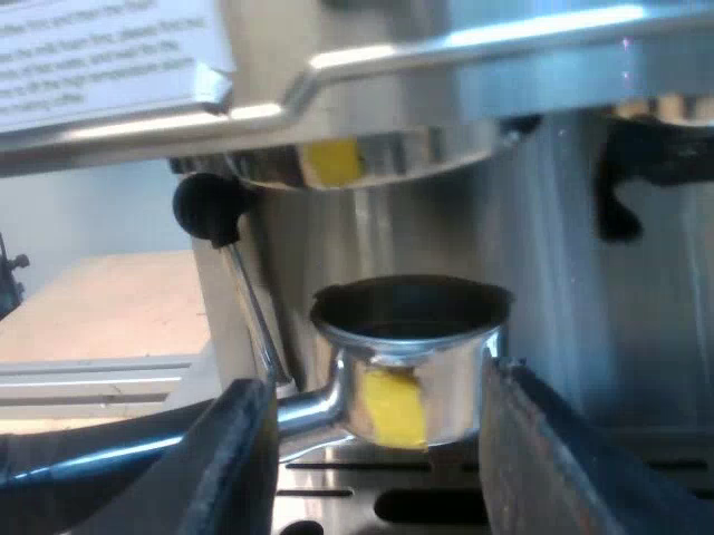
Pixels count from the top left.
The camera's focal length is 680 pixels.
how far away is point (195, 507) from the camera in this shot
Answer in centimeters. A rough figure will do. 8 centimeters
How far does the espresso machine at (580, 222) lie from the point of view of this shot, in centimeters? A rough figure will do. 26 centimeters
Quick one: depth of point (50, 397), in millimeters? 480 millimeters
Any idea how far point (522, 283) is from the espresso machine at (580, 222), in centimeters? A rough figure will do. 3 centimeters
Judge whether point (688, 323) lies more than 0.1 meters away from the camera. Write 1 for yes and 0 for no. 1
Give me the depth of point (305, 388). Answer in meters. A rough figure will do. 0.31 meters
